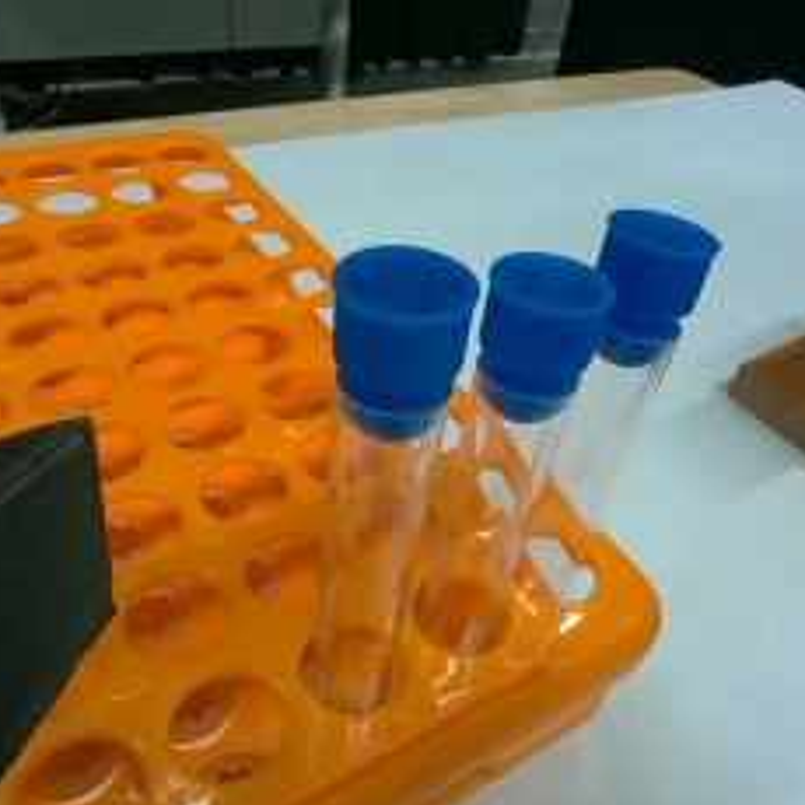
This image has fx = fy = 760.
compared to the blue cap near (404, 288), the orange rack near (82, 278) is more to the left in this shot.
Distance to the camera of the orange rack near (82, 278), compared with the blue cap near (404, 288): farther.
